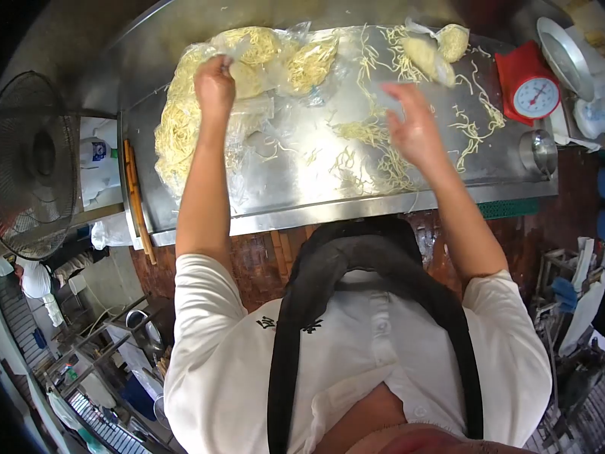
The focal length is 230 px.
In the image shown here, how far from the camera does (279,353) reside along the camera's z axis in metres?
0.204

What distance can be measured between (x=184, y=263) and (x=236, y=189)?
0.339 meters

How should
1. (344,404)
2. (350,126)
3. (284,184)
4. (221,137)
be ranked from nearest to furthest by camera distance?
(344,404) → (221,137) → (350,126) → (284,184)

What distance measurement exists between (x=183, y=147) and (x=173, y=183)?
128 millimetres

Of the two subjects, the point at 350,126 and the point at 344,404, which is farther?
the point at 350,126

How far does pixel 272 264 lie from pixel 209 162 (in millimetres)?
1319

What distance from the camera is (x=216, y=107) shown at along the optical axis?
340mm

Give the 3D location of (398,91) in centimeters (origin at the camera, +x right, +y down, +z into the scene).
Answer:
(13.1, -19.3, 26.9)

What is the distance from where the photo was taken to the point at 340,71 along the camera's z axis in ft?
1.836

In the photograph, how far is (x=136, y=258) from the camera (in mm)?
1816

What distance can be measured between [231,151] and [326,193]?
293mm

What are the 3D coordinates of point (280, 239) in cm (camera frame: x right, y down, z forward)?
(-14.7, 8.5, 158.3)

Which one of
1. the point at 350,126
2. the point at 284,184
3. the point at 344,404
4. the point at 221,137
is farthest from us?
the point at 284,184

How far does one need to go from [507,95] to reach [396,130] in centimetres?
66.4

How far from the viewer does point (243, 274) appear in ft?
5.361

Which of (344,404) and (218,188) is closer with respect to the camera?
(344,404)

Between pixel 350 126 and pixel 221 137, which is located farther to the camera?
pixel 350 126

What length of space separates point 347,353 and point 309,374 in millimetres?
43

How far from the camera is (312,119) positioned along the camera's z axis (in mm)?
612

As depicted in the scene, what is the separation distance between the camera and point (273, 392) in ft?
0.540

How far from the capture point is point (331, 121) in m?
0.606

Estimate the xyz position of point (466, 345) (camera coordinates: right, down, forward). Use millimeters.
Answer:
(160, 118, 166)

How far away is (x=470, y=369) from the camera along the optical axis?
0.143 metres
